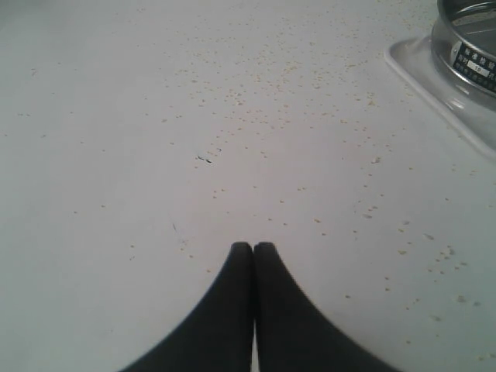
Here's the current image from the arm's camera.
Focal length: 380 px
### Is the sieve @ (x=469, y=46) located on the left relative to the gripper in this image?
No.

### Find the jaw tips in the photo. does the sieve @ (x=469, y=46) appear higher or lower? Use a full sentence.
The sieve @ (x=469, y=46) is higher in the photo.

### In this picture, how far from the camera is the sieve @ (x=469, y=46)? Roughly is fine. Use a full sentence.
Along the camera's viewing axis, the sieve @ (x=469, y=46) is 32 cm out.

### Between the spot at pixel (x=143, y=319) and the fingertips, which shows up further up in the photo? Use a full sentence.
The fingertips are further up in the photo.

